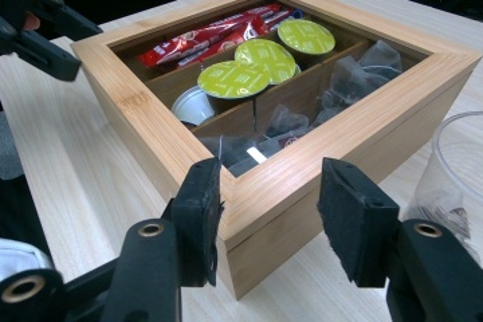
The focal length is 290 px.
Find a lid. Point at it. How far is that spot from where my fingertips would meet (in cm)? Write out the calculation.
Where the fingertips would meet: pixel (267, 183), depth: about 11.2 cm
Lid: pixel (303, 35), depth: about 25.9 cm
Ahead = object depth - fingertip depth = 25.9 - 11.2 = 14.7 cm
Right of the fingertips: about 4.4 cm
Down from the fingertips: about -12.1 cm
Straight-line distance = sqrt(ahead^2 + right^2 + down^2) = sqrt(14.7^2 + 4.4^2 + (-12.1)^2) = 19.5 cm
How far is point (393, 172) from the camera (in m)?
0.251
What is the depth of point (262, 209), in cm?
13.1
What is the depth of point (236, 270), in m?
0.151
